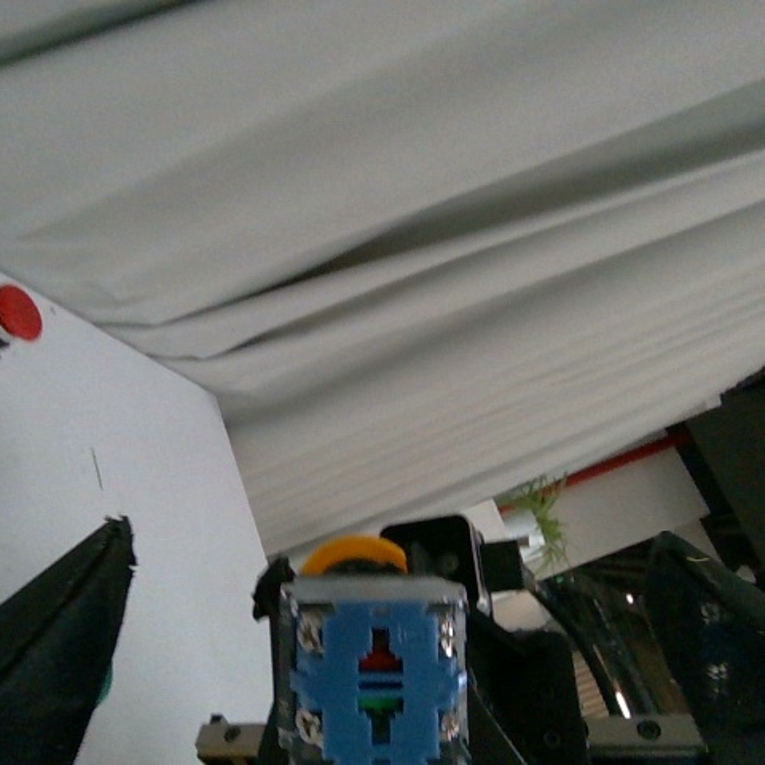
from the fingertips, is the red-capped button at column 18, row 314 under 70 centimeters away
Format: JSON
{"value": true}
